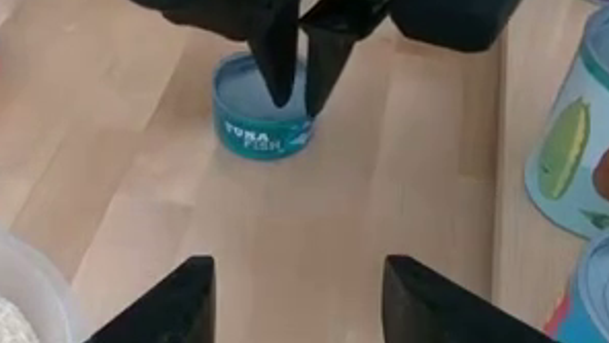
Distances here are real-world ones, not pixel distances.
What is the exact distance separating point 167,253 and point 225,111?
0.281 feet

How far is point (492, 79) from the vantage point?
44.7 centimetres

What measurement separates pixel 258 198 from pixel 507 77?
0.155 m

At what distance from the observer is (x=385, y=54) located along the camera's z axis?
18.12 inches

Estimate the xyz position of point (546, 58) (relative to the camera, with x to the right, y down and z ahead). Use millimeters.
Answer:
(137, -65, 396)

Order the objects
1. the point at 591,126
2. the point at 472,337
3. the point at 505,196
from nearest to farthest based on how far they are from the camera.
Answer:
1. the point at 472,337
2. the point at 591,126
3. the point at 505,196

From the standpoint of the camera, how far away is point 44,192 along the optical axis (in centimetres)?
37.3

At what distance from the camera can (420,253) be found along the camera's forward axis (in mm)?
357

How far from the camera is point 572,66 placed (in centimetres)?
28.2

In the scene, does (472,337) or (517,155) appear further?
(517,155)

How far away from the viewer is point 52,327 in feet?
0.943

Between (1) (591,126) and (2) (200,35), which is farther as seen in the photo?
(2) (200,35)

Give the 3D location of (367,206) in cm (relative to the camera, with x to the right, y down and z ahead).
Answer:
(3.4, 1.9, 37.6)

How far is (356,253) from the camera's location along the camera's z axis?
356 millimetres

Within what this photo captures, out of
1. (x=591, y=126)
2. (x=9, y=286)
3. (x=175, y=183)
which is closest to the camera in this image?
(x=591, y=126)

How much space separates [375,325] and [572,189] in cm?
10.9

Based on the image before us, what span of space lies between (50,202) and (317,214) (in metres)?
0.152

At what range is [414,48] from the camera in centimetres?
46.6

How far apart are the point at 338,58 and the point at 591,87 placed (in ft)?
0.350

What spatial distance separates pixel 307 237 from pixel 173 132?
11.2 centimetres

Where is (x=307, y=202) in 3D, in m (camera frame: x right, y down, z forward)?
(0.001, 0.017, 0.377)

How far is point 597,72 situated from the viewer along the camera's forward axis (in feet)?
0.862
